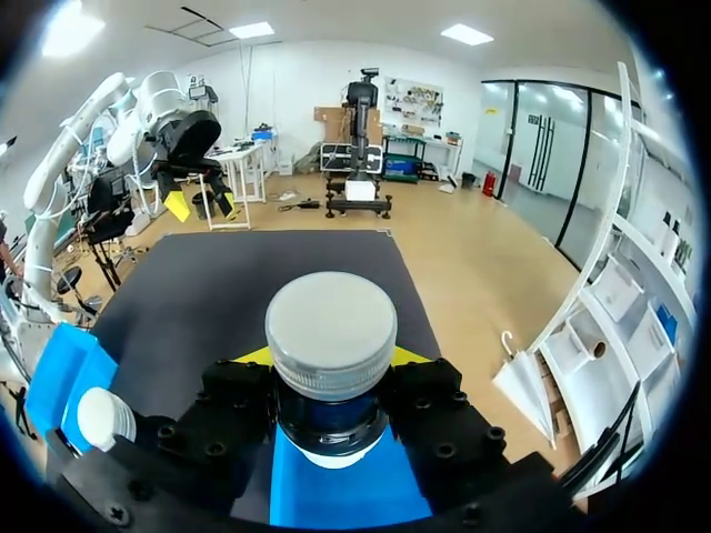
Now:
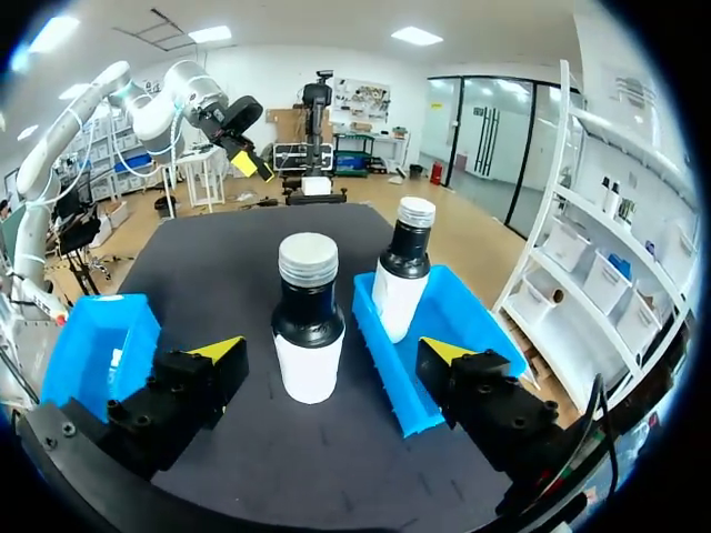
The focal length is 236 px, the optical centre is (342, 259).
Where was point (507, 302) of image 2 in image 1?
[544, 344]
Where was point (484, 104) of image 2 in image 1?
[539, 112]
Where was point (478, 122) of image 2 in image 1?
[533, 131]
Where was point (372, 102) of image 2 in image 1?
[424, 104]
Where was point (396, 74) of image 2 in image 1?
[449, 76]
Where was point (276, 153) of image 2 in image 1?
[323, 153]
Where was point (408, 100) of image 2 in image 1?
[462, 104]
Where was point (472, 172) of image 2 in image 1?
[526, 185]
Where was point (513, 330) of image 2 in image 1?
[545, 377]
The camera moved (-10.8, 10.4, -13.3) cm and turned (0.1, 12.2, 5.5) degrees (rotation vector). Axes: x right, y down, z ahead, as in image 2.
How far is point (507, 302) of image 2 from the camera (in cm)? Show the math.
In image 1: (544, 344)
Lens distortion: too large to triangulate
Depth ≈ 126.6 cm
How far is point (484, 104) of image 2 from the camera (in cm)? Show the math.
In image 1: (539, 112)
Lens distortion: too large to triangulate
Depth ≈ 266.7 cm
